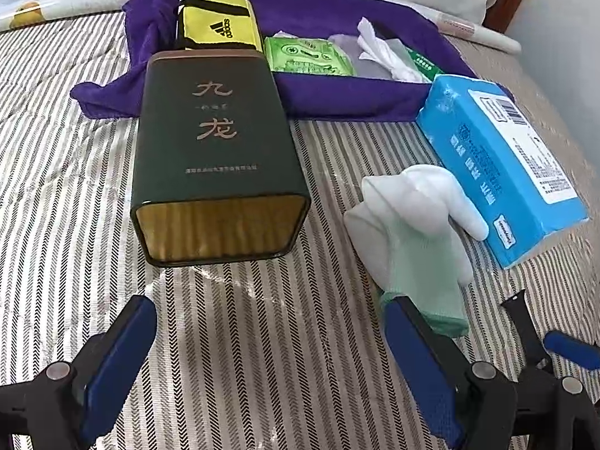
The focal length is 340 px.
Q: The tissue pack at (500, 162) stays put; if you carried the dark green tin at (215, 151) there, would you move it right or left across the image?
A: right
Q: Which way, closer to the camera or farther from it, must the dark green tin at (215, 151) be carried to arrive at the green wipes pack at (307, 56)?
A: farther
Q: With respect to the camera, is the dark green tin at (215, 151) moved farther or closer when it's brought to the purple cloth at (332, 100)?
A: farther
